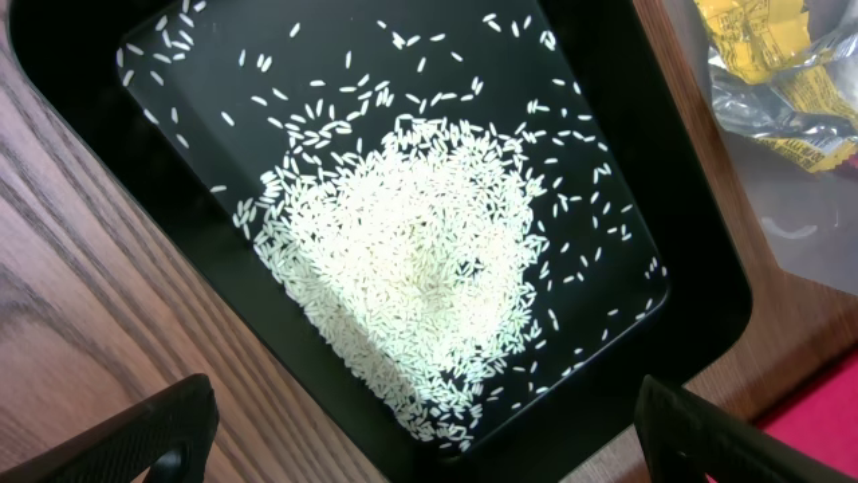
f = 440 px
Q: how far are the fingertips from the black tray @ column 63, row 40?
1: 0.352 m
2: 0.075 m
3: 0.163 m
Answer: 3
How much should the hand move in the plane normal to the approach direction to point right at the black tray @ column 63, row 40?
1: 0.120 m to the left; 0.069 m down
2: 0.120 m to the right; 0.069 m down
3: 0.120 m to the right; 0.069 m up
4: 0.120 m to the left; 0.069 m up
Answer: 4
